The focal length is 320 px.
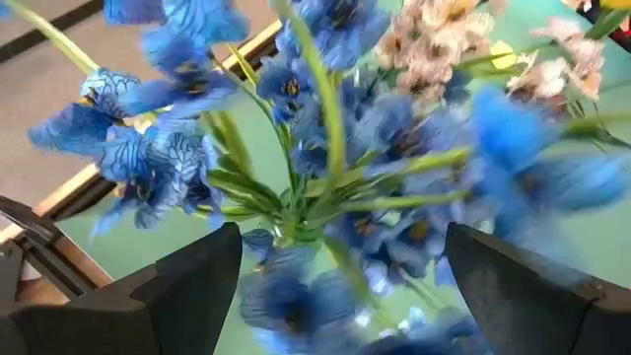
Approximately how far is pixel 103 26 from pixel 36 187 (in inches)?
29.73

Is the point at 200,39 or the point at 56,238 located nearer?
the point at 200,39

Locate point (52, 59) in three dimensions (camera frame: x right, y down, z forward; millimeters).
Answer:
(-1109, -504, 1319)

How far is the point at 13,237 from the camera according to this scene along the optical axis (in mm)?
333

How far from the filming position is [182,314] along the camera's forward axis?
0.068 m

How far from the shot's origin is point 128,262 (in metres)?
0.348

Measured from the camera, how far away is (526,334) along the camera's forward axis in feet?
0.236

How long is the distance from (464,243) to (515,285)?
0.070 feet

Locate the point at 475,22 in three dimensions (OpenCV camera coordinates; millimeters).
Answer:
(86, -87, 174)

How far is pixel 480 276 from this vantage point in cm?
8.8

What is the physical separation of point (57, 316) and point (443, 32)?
0.649ft

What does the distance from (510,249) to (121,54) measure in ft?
5.486

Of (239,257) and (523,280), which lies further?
(239,257)

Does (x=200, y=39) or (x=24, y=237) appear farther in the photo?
(x=24, y=237)

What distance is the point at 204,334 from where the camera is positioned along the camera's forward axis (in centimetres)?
7.9

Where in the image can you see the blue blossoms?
[325,148]

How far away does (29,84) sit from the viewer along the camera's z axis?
1273 mm

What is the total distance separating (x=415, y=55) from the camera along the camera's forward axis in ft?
0.610
